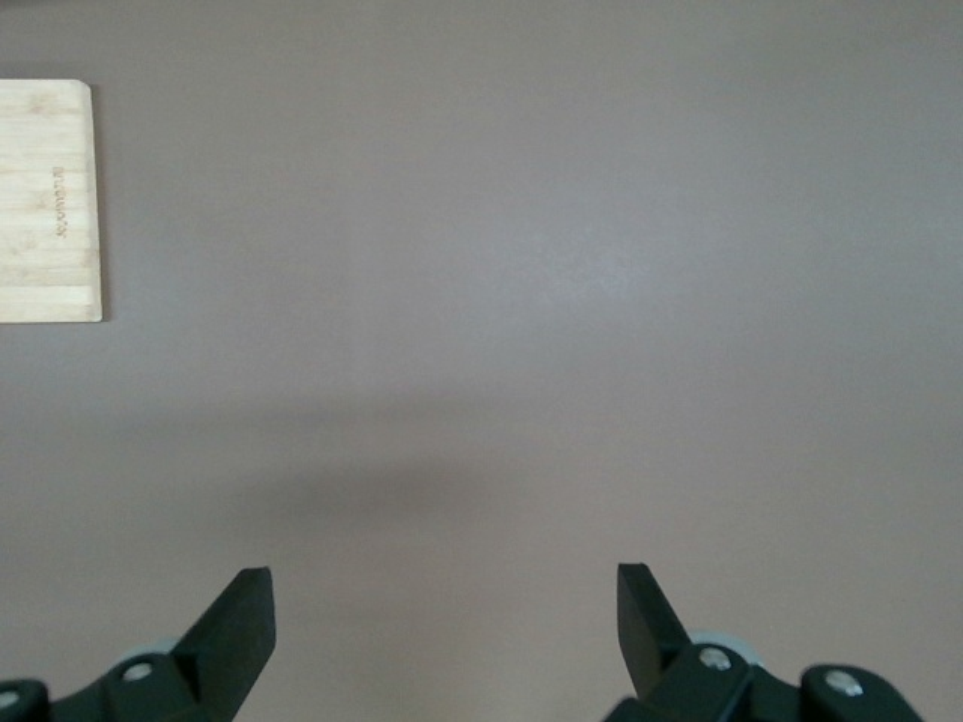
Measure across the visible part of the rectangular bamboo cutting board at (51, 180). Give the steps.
Actual size ≈ 24.1 cm
Edges: (51, 80), (51, 321)
Size in pixels = 321 - 80 = 241 px
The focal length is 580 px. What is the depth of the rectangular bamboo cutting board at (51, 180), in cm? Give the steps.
Depth = focal length * actual size / size in pixels = 580 * 24.1 / 241 = 58.0 cm
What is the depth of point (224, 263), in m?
0.602
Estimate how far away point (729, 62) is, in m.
0.585
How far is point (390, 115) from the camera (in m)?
0.590
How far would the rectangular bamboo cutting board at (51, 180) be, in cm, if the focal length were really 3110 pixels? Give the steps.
Depth = focal length * actual size / size in pixels = 3110 * 24.1 / 241 = 311.0 cm
